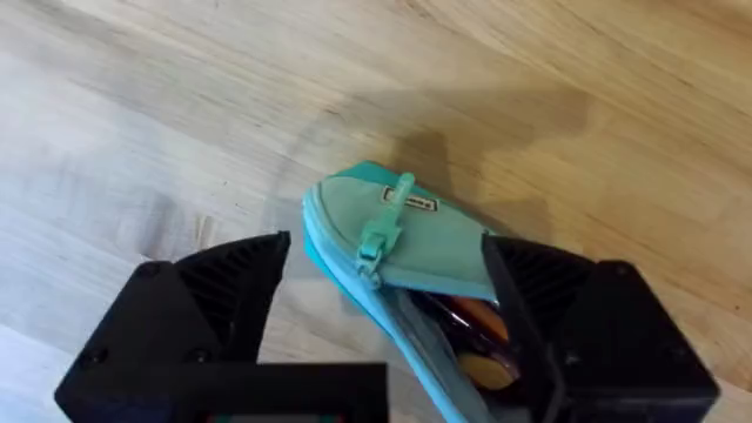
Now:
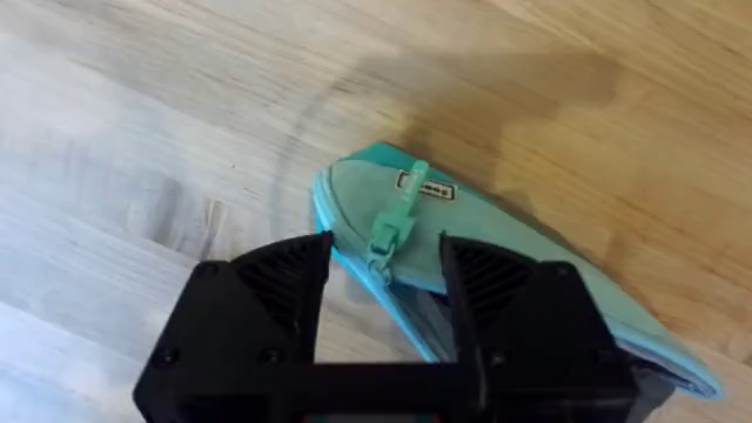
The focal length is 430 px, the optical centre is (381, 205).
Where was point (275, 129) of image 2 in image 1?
[267, 148]
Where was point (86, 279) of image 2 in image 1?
[74, 293]
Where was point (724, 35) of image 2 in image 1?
[677, 69]
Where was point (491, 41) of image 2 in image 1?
[470, 70]
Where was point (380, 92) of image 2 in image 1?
[367, 115]
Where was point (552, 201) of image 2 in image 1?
[528, 218]
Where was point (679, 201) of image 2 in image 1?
[644, 219]
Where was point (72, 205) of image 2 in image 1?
[64, 219]
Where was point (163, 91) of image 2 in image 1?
[160, 110]
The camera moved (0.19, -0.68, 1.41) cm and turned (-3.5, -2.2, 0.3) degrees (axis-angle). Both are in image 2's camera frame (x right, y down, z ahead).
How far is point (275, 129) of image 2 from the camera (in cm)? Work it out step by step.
Match in image 1: (267, 148)
Lens distortion: small
Corrected for the turn = (267, 148) rotated by (3.5, 2.2, -0.3) degrees = (283, 122)
Shift in x = 283 - 275 = 8 px, too small to triangulate
Estimated depth ~ 27.7 cm
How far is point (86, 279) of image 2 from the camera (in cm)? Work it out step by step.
Match in image 1: (74, 293)
Lens distortion: small
Corrected for the turn = (74, 293) rotated by (3.5, 2.2, -0.3) degrees = (102, 266)
Shift in x = 102 - 86 = 16 px
Pixels from centre = 102 - 381 = -279 px
Depth = (focal length * move right - pixels from centre * move ahead) / shift = (430 * 0.19 - (-279) * 1.41) / 16 = (81.7 - (-393.39)) / 16 = 475.09 / 16 = 29.7 cm
